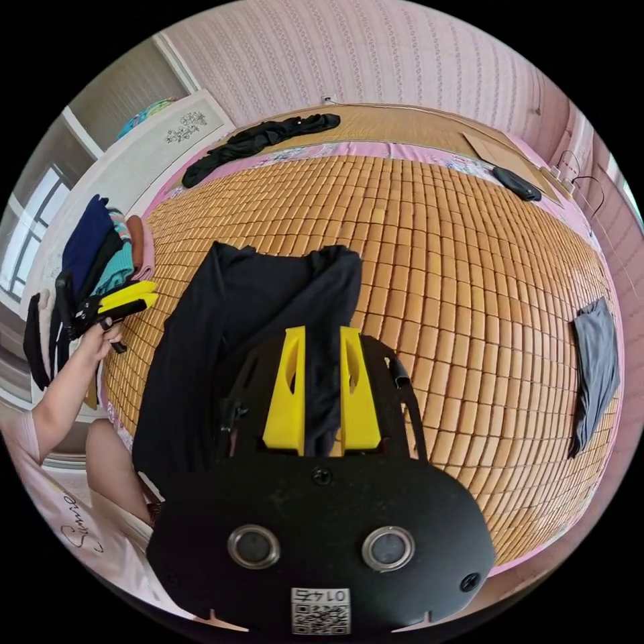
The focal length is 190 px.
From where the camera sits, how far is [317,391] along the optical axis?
18.3 cm

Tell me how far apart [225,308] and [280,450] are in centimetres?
26.2

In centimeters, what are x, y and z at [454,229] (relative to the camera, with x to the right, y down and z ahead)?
(20.4, -15.3, 22.6)

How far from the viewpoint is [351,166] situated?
322mm

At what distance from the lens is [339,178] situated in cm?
31.1

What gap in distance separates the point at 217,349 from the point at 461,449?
0.33m

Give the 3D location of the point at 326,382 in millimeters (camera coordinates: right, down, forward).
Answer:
(3, 54, 186)

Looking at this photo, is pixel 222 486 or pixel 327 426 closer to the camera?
pixel 222 486

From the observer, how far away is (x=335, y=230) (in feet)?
0.87

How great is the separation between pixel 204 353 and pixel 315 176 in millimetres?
410

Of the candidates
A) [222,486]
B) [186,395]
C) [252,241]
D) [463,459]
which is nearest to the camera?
[222,486]

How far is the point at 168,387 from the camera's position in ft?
0.77

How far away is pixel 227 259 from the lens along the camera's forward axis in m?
0.28

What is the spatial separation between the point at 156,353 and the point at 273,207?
355mm

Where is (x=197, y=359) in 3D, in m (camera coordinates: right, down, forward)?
(-0.183, 0.044, 0.237)

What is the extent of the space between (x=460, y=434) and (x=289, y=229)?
1.223ft

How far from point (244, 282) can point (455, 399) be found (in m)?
0.32

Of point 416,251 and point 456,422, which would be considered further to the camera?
point 416,251

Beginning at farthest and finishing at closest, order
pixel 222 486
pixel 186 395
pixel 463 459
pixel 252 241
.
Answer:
pixel 252 241 > pixel 186 395 > pixel 463 459 > pixel 222 486

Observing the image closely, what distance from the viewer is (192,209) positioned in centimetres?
42.7

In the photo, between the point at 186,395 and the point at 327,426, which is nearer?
the point at 327,426

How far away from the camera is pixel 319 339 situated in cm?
20.5

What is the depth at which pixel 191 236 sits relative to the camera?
359 mm
